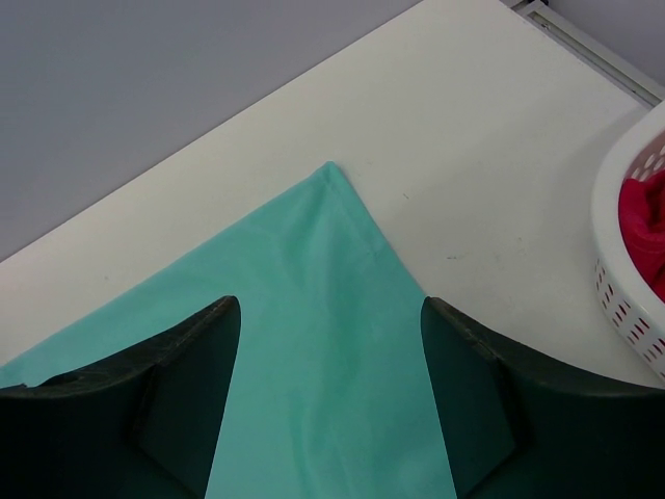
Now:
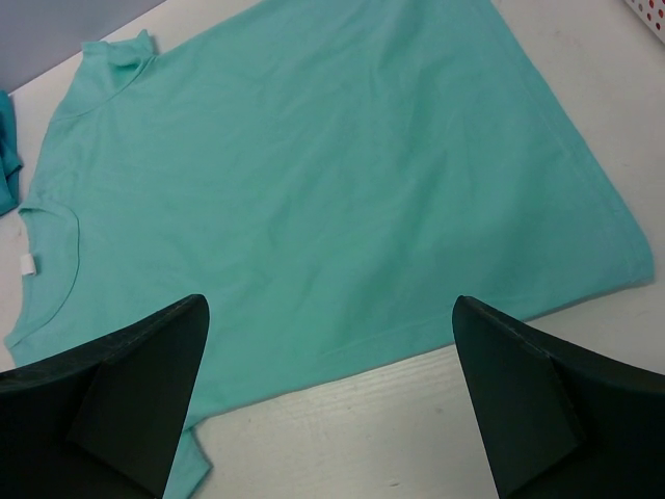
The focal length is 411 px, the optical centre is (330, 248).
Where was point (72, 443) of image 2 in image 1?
on the gripper
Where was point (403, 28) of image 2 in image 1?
[330, 367]
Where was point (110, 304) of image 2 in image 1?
out of view
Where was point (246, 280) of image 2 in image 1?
out of view
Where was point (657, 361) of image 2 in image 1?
out of view
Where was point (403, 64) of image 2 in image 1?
[341, 440]
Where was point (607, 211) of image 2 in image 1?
out of view
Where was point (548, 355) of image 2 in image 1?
on the gripper
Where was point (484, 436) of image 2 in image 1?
on the gripper
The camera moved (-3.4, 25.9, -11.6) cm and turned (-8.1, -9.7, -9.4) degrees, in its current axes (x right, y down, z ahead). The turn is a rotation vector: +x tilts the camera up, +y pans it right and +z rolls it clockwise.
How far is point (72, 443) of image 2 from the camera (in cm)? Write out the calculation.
Match in image 1: it moves with the camera, so can't triangulate
Depth ≈ 7.4 cm
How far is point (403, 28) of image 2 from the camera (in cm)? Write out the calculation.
Match in image 1: (330, 367)
Lens distortion: small
Without the rotation = (330, 367) rotated by (8.1, 9.7, 9.4) degrees = (384, 311)
Disparity in y = 311 − 28 = 283 px
Pixels from centre = 311 − 248 = 63 px
Depth = (focal length × move down − pixels from centre × move ahead) ÷ disparity = (411 × 25.9 − 63 × (-11.6)) ÷ 283 = (10644.9 − (-730.8)) ÷ 283 = 11375.7 ÷ 283 = 40.2 cm
